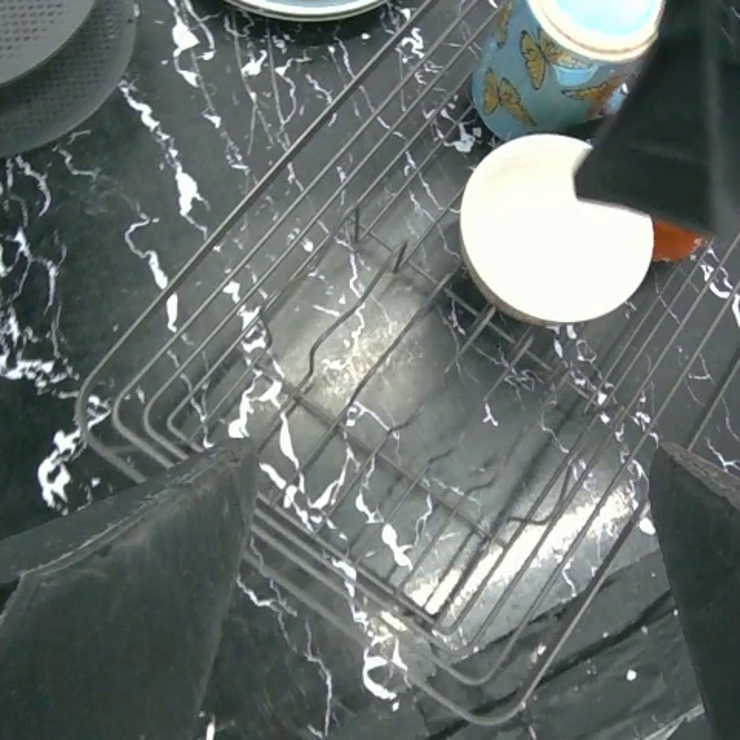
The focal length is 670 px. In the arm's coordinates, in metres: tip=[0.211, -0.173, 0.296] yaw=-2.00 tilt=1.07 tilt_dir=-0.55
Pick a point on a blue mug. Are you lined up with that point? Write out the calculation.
Blue mug: at (566, 47)
Spot straight below the gripper: (357, 484)
Offset right in the image: about 0.090 m
Offset up in the image: about 0.223 m
Image right, in the arm's axes = (cos(yaw), sin(yaw)) = (cos(-2.00), sin(-2.00)) = (-0.416, -0.909)
Image up, in the arm's axes = (-sin(yaw), cos(yaw)) = (0.909, -0.416)
Move = offset right * image right + offset up * image up = 0.090 * (-0.416, -0.909) + 0.223 * (0.909, -0.416) = (0.165, -0.175) m
Target = tip + move = (0.211, -0.173) + (0.165, -0.175) = (0.376, -0.348) m
Distance to move = sqrt(0.165^2 + (-0.175)^2) = 0.241 m
Lined up (within 0.02 m)? 0.241 >= 0.02, so no
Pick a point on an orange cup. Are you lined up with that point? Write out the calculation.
Orange cup: at (671, 253)
Spot straight below the gripper: (357, 484)
Offset right in the image: about 0.201 m
Offset up in the image: about 0.154 m
Image right, in the arm's axes = (cos(yaw), sin(yaw)) = (cos(-2.00), sin(-2.00)) = (-0.416, -0.909)
Image up, in the arm's axes = (-sin(yaw), cos(yaw)) = (0.909, -0.416)
Move = offset right * image right + offset up * image up = 0.201 * (-0.416, -0.909) + 0.154 * (0.909, -0.416) = (0.056, -0.247) m
Target = tip + move = (0.211, -0.173) + (0.056, -0.247) = (0.267, -0.420) m
Distance to move = sqrt(0.056^2 + (-0.247)^2) = 0.253 m
Lined up (within 0.02 m)? 0.253 >= 0.02, so no
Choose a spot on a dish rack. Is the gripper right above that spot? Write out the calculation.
Dish rack: at (457, 430)
Spot straight below the gripper: (357, 484)
Offset right in the image: about 0.064 m
Offset up in the image: about 0.036 m
Image right, in the arm's axes = (cos(yaw), sin(yaw)) = (cos(-2.00), sin(-2.00)) = (-0.416, -0.909)
Image up, in the arm's axes = (-sin(yaw), cos(yaw)) = (0.909, -0.416)
Move = offset right * image right + offset up * image up = 0.064 * (-0.416, -0.909) + 0.036 * (0.909, -0.416) = (0.006, -0.073) m
Target = tip + move = (0.211, -0.173) + (0.006, -0.073) = (0.217, -0.246) m
Distance to move = sqrt(0.006^2 + (-0.073)^2) = 0.073 m
Lined up (within 0.02 m)? 0.073 >= 0.02, so no
